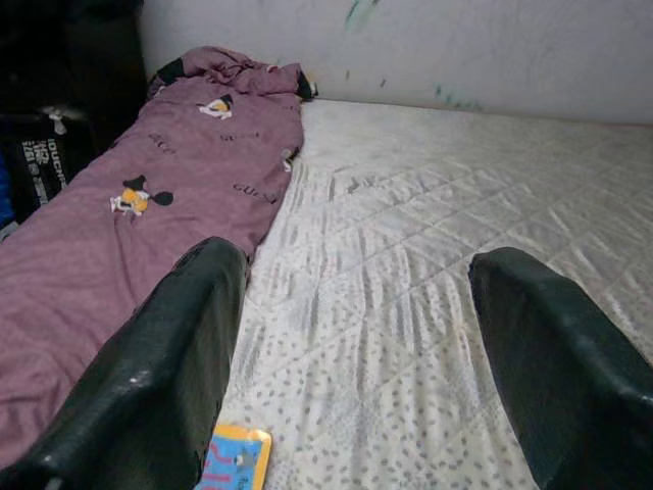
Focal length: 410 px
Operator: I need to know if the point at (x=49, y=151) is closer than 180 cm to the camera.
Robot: yes
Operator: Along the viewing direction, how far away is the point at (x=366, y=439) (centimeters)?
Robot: ~45.0 cm
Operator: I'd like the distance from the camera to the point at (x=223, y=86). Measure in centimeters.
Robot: ~123.9 cm
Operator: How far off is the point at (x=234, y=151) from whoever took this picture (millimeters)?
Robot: ~950 mm
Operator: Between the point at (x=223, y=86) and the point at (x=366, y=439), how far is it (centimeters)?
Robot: ~109.3 cm
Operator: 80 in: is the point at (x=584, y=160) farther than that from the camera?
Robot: no
